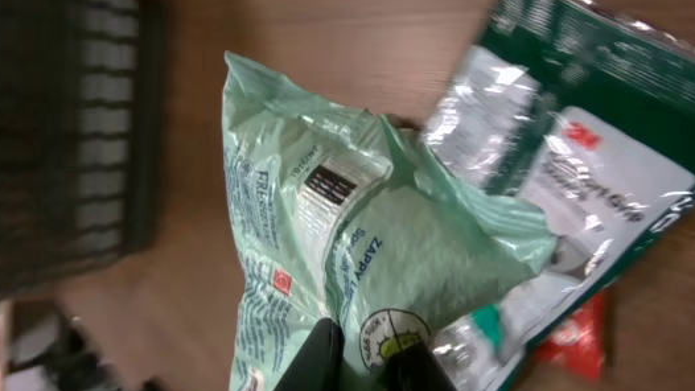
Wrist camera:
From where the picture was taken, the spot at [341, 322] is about 3.6in away.
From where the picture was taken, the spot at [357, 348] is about 3.2in away.
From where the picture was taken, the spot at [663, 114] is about 6.9in away.
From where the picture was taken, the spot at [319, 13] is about 13.7in away.
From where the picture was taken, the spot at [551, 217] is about 8.1in away.
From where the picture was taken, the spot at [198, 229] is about 19.1in away.
